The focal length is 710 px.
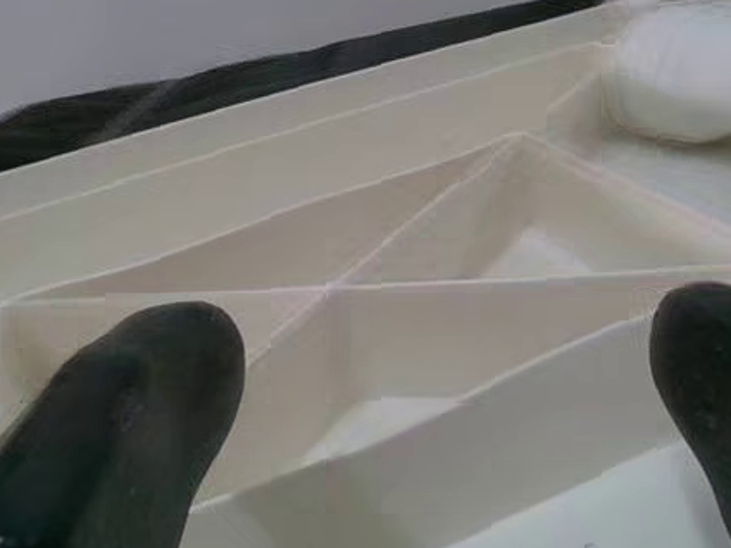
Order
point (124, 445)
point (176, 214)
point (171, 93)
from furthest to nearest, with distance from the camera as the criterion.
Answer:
point (171, 93), point (176, 214), point (124, 445)

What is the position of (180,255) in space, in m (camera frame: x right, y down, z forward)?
(-0.050, -0.005, 0.190)

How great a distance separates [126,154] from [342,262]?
4.23 inches

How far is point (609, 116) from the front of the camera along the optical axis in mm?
264

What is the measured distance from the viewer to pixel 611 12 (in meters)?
0.306

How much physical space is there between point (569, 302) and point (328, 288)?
5.4 cm

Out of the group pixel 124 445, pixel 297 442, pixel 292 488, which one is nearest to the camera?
pixel 124 445

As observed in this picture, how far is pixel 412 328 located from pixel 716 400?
0.262 feet

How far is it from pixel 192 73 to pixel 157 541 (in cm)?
54.9

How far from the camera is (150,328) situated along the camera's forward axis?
0.284ft

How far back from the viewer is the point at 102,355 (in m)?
0.078

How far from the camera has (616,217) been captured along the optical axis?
192 mm

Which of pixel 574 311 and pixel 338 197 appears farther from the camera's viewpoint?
pixel 338 197

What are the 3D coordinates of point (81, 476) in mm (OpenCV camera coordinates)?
(-24, 17, 60)

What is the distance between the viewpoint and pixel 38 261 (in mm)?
228

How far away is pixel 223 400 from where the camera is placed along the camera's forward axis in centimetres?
9.4

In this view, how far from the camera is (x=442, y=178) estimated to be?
0.207 metres

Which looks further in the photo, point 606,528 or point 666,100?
point 666,100

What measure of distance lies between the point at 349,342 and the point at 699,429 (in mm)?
87

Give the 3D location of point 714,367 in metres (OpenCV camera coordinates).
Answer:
(0.043, 0.011, 0.085)

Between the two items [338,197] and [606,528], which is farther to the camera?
[338,197]

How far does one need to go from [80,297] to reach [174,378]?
11.4 cm

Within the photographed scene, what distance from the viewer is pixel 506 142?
0.211 m
